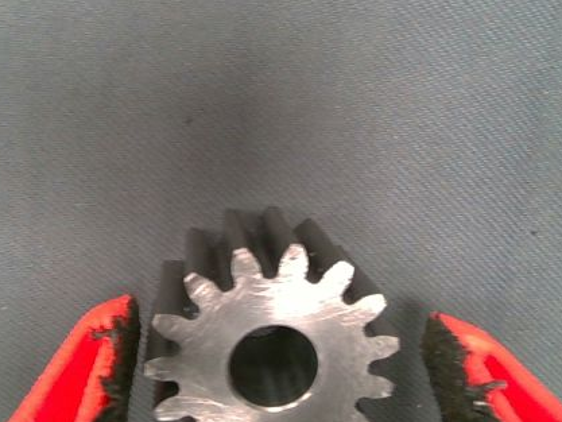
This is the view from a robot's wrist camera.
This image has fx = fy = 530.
- depth reading for point (x=453, y=328): 9.9 cm
- camera-to-point (x=363, y=66) distance: 10.0 cm
- viewer distance to point (x=66, y=312): 10.1 cm
- the small gear located at (x=268, y=366) camera range: 9.2 cm
- point (x=0, y=3) distance to camera: 8.6 cm
